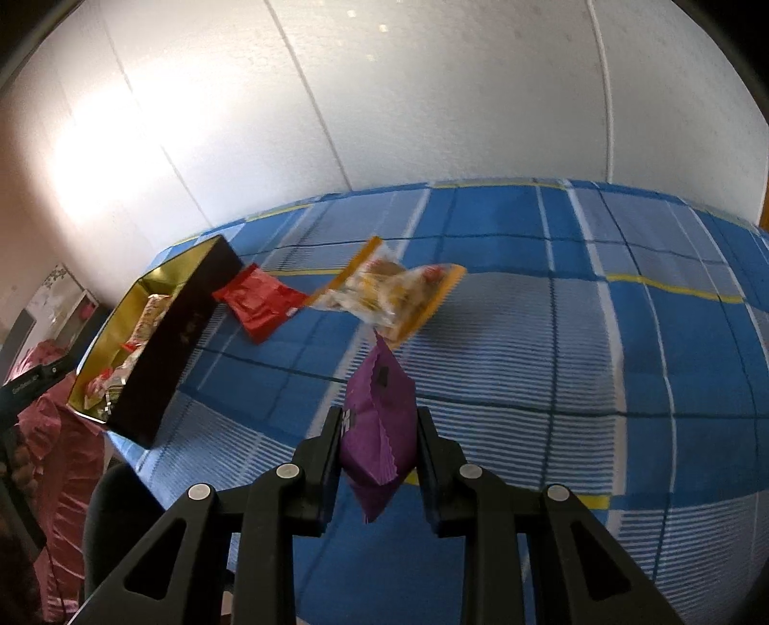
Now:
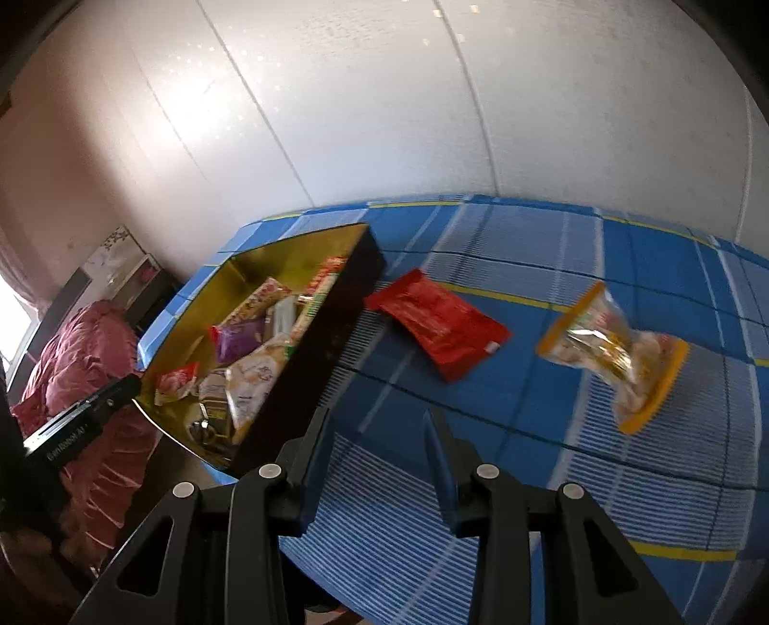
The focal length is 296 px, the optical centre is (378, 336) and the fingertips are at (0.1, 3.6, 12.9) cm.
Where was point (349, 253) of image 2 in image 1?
[201, 260]
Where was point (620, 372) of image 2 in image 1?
[376, 305]
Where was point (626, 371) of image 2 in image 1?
[380, 304]
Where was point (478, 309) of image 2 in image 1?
[285, 284]
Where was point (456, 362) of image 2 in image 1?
[262, 327]
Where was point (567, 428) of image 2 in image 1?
[338, 364]
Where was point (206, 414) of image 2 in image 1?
[109, 398]
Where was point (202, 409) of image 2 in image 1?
[107, 395]
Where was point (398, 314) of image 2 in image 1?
[232, 299]
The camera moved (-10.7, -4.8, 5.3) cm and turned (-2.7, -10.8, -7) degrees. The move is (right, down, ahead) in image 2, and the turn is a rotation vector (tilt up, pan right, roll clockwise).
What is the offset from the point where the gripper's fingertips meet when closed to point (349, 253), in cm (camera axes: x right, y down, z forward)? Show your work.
In image 1: (201, 260)
Lens distortion: too large to triangulate
Depth ≈ 26.6 cm
Right of the camera ≈ -2.7 cm
Down from the camera ≈ -7.7 cm
From the fingertips = (right, down, depth) - fingertips = (-2.7, -7.7, 26.6) - (0.1, 3.6, 12.9) = (-2.8, -11.3, 13.7) cm
Between the fingers? no
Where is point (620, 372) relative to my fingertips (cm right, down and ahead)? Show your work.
In image 1: (376, 305)
Lens distortion: too large to triangulate
Depth ≈ 12.7 cm
Right of the camera ≈ 14.0 cm
Down from the camera ≈ 2.1 cm
From the fingertips = (right, down, depth) - fingertips = (14.0, 2.1, 12.7) - (0.1, 3.6, 12.9) = (13.9, -1.5, -0.2) cm
Between the fingers? no
